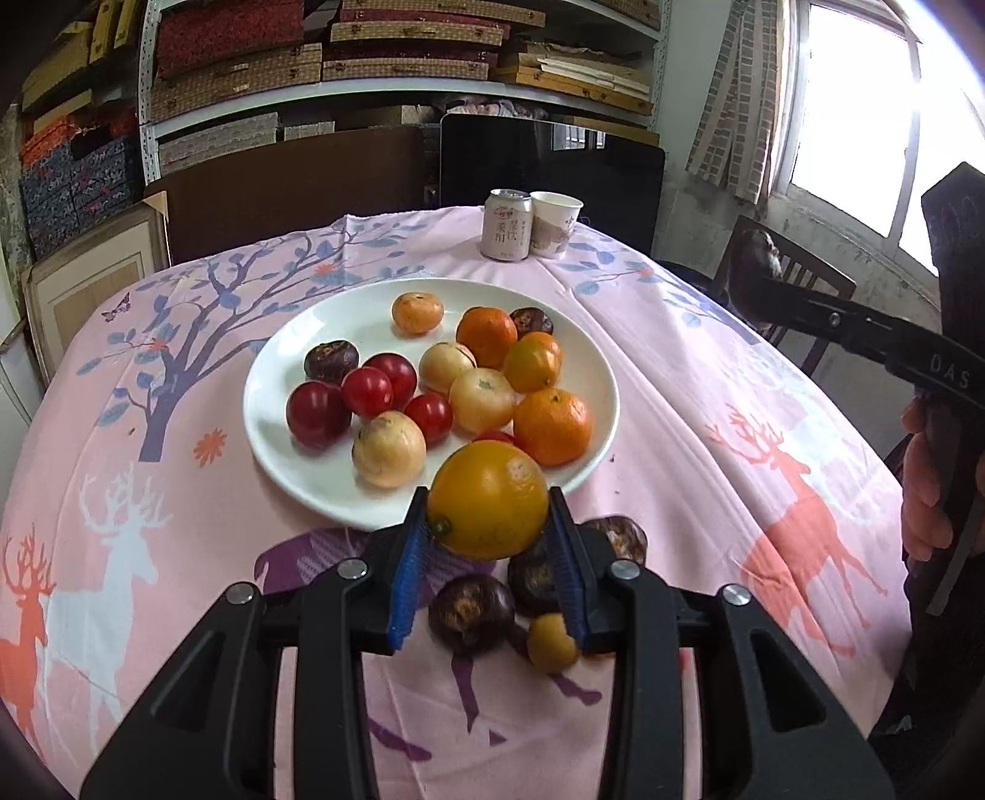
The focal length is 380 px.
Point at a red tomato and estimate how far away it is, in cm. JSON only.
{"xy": [429, 409], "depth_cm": 22.1}
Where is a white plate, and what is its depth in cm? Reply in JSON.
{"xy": [323, 482], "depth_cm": 20.0}
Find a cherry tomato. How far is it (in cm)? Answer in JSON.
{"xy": [401, 373], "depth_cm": 23.2}
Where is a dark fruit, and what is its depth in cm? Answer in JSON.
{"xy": [470, 615], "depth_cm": 14.9}
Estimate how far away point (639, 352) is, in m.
0.339
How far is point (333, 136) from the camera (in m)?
0.838
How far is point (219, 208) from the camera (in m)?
0.791
